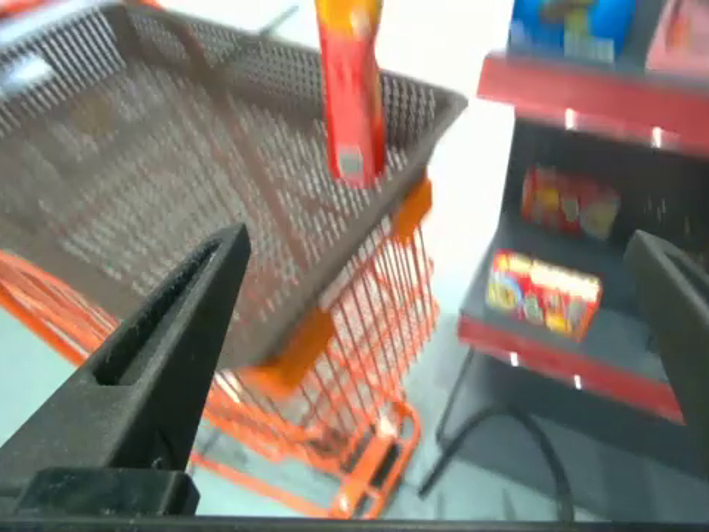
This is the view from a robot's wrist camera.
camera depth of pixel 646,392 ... 59.9 centimeters
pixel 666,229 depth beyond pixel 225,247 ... 55.3 centimeters
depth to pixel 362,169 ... 45.4 centimeters
